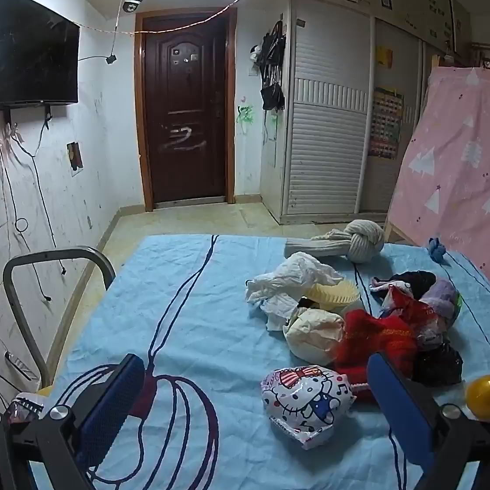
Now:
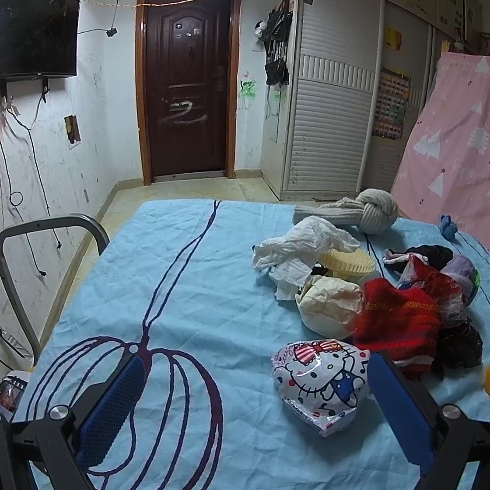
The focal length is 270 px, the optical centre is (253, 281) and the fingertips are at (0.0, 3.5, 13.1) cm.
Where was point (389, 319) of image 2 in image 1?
[366, 346]
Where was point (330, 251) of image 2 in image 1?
[314, 285]
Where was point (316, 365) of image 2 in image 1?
[298, 388]
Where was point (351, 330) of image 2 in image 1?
[333, 356]
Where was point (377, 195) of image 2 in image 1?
[363, 225]
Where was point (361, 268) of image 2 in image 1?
[344, 299]
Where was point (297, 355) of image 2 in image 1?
[282, 379]
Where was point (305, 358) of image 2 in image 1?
[289, 382]
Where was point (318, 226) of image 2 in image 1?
[303, 263]
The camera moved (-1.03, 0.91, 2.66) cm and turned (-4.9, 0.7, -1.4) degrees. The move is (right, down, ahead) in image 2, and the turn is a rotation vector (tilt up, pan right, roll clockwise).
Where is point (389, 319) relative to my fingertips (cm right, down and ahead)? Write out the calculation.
Same point in image 1: (366, 346)
Lens distortion: too large to triangulate
Depth by eye ≈ 16.9 cm
Right of the camera ≈ 9.4 cm
Down from the camera ≈ 2.7 cm
Offset = (right, down, depth) - fingertips = (9.4, 2.7, 16.9) - (0.0, 3.5, 13.1) = (9.4, -0.8, 3.8) cm
Between the fingers? no
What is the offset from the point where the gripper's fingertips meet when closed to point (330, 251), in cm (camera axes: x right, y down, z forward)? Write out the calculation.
Same point in image 1: (314, 285)
Lens distortion: small
Corrected for the turn = (314, 285) rotated by (4.9, -0.7, 1.4) degrees = (311, 263)
Shift in x = 311 - 330 = -19 px
Pixels from centre = 311 - 253 = 58 px
Depth = (focal length × move right - pixels from centre × move ahead) / shift = (270 × (-1.03) - 58 × 2.66) / (-19) = (-278.1 - 154.28) / (-19) = -432.38 / (-19) = 22.8 cm
Right of the camera ≈ 6.7 cm
Down from the camera ≈ -2.6 cm
Offset = (right, down, depth) - fingertips = (6.7, -2.6, 22.8) - (0.0, 3.5, 13.1) = (6.7, -6.1, 9.7) cm
Between the fingers? no
